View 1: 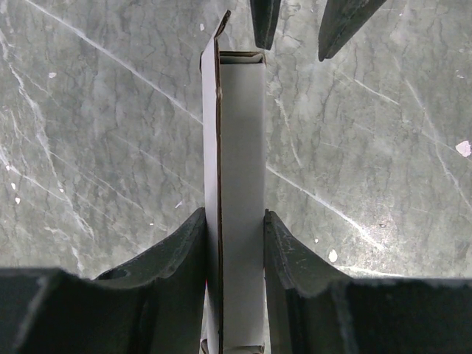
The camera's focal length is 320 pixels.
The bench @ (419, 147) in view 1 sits 19.5cm from the camera.
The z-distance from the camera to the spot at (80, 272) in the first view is 23.7cm.
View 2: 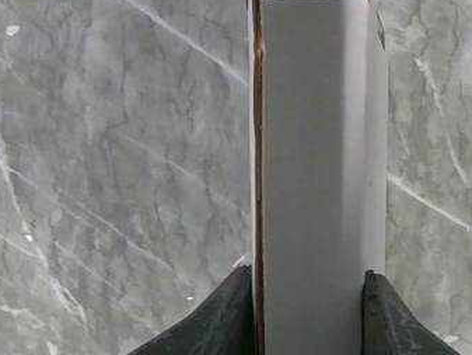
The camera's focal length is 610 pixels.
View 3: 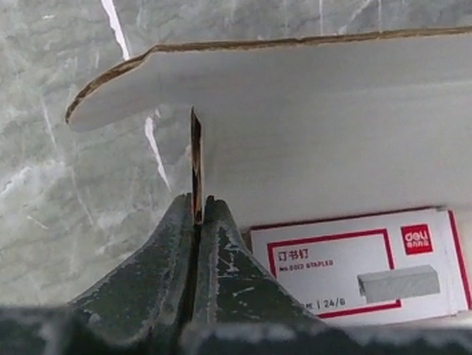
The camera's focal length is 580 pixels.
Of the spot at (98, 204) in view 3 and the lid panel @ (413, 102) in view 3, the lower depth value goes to the lid panel @ (413, 102) in view 3.
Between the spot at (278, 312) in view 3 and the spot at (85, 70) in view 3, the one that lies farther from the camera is the spot at (85, 70) in view 3.
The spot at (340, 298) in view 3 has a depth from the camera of 20.1cm.
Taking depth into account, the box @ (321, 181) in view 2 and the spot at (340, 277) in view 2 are 2.1cm apart.
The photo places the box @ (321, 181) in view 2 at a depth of 12.7cm.
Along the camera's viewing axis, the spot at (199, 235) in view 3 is 11.5cm out.
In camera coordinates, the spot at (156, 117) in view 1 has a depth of 21.5cm.
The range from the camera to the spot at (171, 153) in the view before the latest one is 23.1cm.
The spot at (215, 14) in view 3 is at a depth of 23.3cm.
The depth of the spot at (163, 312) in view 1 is 6.2cm.
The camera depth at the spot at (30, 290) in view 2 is 25.3cm.
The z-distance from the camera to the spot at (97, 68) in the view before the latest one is 23.9cm.
